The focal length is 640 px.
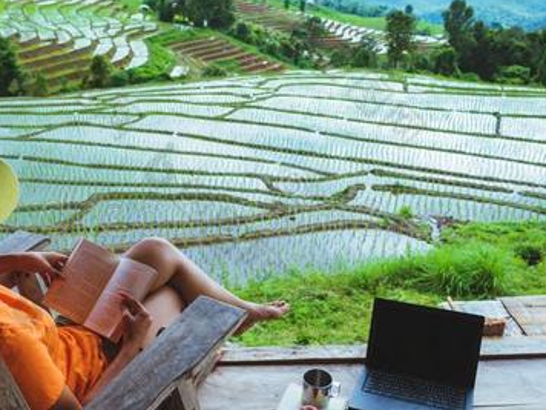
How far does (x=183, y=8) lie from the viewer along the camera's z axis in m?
28.1

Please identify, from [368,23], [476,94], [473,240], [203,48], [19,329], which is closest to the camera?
[19,329]

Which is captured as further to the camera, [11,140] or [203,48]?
[203,48]

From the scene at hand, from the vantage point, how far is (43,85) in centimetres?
1612

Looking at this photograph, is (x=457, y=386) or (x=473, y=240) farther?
(x=473, y=240)

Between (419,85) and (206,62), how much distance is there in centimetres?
1205

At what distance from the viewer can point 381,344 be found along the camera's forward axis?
2185 millimetres

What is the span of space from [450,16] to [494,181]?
17.0 metres

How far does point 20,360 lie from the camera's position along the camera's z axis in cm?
125

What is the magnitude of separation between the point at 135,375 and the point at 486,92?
38.6 ft

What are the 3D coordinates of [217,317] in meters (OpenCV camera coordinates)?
(-0.14, 0.27, 1.53)

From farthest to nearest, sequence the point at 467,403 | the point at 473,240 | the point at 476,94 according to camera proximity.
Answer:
the point at 476,94, the point at 473,240, the point at 467,403

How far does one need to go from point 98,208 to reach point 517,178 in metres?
4.25

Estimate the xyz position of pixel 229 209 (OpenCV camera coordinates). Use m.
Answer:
(-0.36, 0.04, 5.19)

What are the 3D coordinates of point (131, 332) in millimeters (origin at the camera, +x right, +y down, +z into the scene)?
(-363, 326, 1600)

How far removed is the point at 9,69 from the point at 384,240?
14.2 m

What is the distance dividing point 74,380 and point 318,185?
4.76 m

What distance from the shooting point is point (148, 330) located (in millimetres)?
1612

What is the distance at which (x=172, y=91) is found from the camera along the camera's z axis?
472 inches

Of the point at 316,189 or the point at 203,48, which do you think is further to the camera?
the point at 203,48

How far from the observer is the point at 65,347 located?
1.57 metres

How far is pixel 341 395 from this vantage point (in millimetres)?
2098

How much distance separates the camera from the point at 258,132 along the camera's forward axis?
8.30 metres
